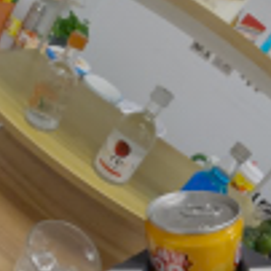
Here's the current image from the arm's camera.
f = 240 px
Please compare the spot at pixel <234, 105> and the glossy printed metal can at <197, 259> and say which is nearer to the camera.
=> glossy printed metal can at <197, 259>
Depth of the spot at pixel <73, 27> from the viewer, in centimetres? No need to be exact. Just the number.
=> 130
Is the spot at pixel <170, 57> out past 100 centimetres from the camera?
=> yes
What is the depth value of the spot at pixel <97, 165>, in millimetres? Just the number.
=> 218
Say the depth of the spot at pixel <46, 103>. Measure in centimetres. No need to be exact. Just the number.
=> 21
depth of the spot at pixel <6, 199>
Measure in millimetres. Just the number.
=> 303
